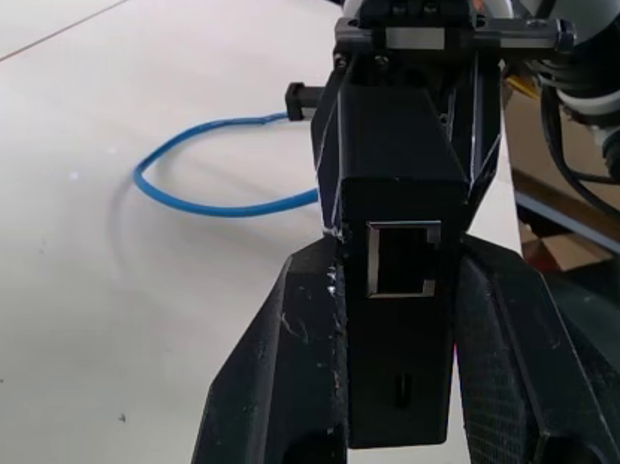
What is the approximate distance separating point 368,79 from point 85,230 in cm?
18.2

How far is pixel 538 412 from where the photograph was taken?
2.35 inches

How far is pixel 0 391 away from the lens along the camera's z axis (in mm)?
221

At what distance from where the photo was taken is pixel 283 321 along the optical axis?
0.237 ft

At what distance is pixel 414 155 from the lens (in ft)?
0.312

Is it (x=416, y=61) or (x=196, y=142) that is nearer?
(x=416, y=61)

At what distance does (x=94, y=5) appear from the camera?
0.473 m

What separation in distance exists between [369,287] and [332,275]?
14 mm

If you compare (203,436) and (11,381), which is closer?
(203,436)

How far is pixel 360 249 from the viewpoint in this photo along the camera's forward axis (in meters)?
0.092

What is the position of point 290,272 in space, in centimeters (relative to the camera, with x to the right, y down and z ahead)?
(-0.3, 0.6, 8.3)

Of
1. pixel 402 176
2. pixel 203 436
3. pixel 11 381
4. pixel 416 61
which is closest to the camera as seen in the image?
pixel 203 436

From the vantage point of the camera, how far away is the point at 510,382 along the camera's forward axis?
6.5cm

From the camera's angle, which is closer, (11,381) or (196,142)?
(11,381)

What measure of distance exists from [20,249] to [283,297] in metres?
0.231

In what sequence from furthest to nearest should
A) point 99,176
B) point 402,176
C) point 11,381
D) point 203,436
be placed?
1. point 99,176
2. point 11,381
3. point 402,176
4. point 203,436

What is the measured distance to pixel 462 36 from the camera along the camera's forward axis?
0.526 feet

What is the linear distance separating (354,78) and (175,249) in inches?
6.58

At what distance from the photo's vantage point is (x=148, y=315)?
26.8cm

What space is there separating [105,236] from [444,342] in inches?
9.15

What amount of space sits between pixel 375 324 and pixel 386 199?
0.022m

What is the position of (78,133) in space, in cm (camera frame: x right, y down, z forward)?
(-13.4, -5.7, 34.6)

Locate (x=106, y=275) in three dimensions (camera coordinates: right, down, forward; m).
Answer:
(-0.093, 0.020, 0.277)
